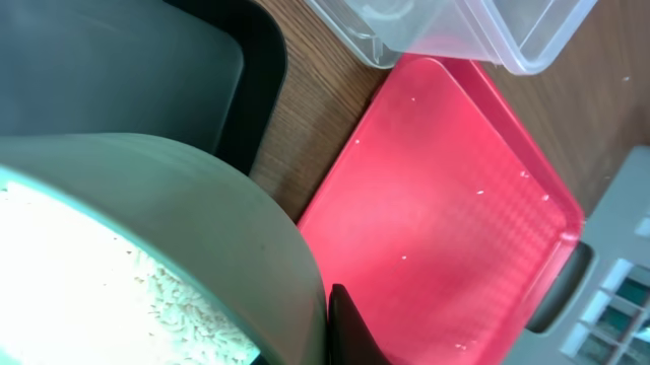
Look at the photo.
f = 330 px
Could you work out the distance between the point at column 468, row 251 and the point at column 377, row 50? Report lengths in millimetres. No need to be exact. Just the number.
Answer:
238
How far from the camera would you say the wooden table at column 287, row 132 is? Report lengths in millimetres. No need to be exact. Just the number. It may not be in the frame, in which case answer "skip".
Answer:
213
